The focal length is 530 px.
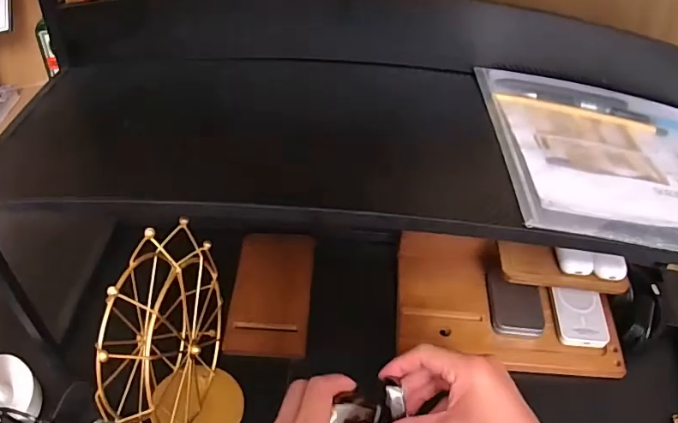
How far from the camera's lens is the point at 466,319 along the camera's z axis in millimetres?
567

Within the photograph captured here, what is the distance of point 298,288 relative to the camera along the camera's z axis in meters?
0.59

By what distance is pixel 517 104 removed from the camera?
449 mm

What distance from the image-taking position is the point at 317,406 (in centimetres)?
35.2

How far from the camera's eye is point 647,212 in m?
0.34

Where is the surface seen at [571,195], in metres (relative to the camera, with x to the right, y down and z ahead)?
(0.163, -0.017, 0.346)

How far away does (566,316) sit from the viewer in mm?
563

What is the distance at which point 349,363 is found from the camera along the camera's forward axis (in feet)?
1.73

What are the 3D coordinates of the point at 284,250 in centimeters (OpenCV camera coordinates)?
(-6.7, 4.8, 64.0)

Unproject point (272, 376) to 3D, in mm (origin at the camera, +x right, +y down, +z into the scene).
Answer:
(-67, 168, 515)

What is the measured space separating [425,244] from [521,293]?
0.438 ft

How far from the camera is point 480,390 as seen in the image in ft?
1.16

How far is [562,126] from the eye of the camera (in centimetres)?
43.4
